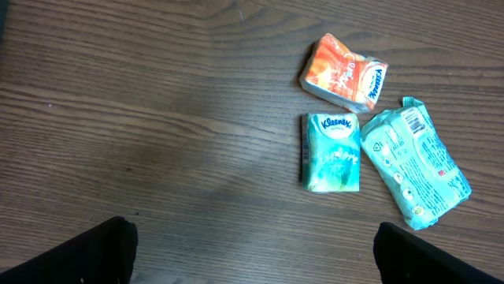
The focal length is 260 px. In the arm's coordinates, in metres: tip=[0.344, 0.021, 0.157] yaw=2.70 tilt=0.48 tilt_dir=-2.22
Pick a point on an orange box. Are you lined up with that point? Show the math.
Orange box: at (343, 75)
Spot straight below the gripper: (233, 178)
Offset right in the image ≈ 0.099 m
Offset up in the image ≈ 0.100 m
Image right, in the arm's axes = (cos(yaw), sin(yaw)) = (cos(2.70), sin(2.70)) = (-0.904, 0.427)
Image up, in the arm's axes = (-sin(yaw), cos(yaw)) = (-0.427, -0.904)
Move = offset right × image right + offset up × image up = 0.099 × (-0.904, 0.427) + 0.100 × (-0.427, -0.904) = (-0.132, -0.048) m
New position = tip + move = (0.344, 0.021) + (-0.132, -0.048) = (0.212, -0.027) m
Length of the move = √((-0.132)² + (-0.048)²) = 0.140 m
Lined up (within 0.02 m)? 0.140 ≥ 0.02, so no
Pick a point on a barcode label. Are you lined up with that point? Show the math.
Barcode label: at (412, 115)
Spot straight below the gripper: (233, 178)
Offset right in the image ≈ 0.175 m
Offset up in the image ≈ 0.065 m
Image right, in the arm's axes = (cos(yaw), sin(yaw)) = (cos(2.70), sin(2.70)) = (-0.904, 0.427)
Image up, in the arm's axes = (-sin(yaw), cos(yaw)) = (-0.427, -0.904)
Move = offset right × image right + offset up × image up = 0.175 × (-0.904, 0.427) + 0.065 × (-0.427, -0.904) = (-0.186, 0.016) m
New position = tip + move = (0.344, 0.021) + (-0.186, 0.016) = (0.158, 0.037) m
Length of the move = √((-0.186)² + 0.016²) = 0.187 m
Lined up (within 0.02 m)? 0.187 ≥ 0.02, so no
